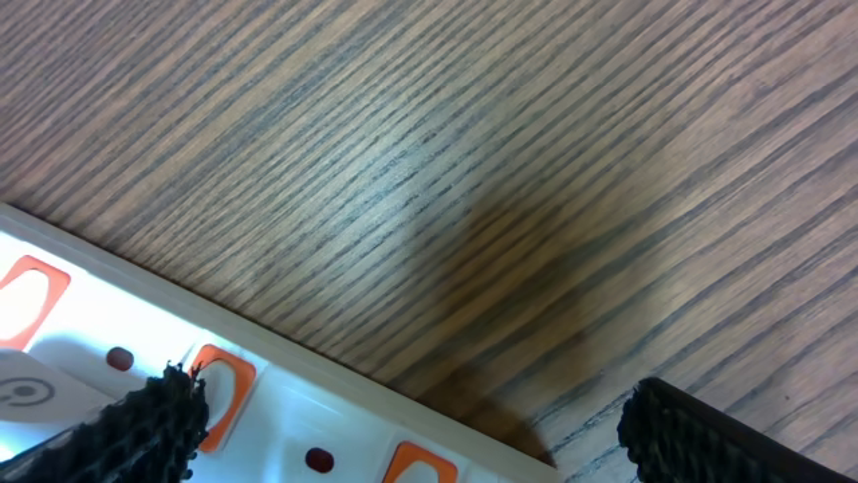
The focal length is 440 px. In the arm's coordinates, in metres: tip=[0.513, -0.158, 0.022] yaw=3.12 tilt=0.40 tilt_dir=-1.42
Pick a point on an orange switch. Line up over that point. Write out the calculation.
Orange switch: at (409, 455)
Spot straight below the gripper: (431, 363)
Gap right in the image ≈ -0.003 m
Gap up in the image ≈ -0.016 m
Image right, in the arm's axes = (cos(yaw), sin(yaw)) = (cos(3.12), sin(3.12)) = (-1.000, 0.022)
Image up, in the arm's axes = (-sin(yaw), cos(yaw)) = (-0.022, -1.000)
Move = gap right × image right + gap up × image up = -0.003 × (-1.000, 0.022) + (-0.016) × (-0.022, -1.000) = (0.003, 0.016) m
Target = tip + move = (0.513, -0.158) + (0.003, 0.016) = (0.516, -0.142) m
Distance to move = √(0.003² + 0.016²) = 0.016 m
Lined up to begin with (within 0.02 m)? 0.016 < 0.02, so yes
